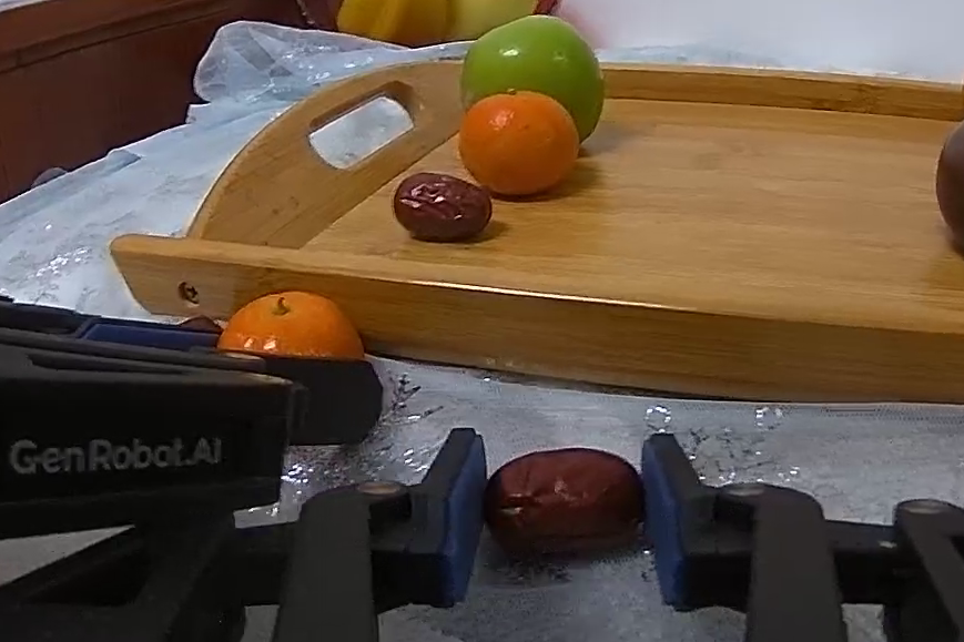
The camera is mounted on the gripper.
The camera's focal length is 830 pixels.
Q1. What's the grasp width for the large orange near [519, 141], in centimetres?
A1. 4.2 cm

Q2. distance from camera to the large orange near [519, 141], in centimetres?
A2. 27.7 cm

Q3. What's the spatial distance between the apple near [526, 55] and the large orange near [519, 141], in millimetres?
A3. 52 mm

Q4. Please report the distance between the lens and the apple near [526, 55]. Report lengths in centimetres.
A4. 31.3 cm

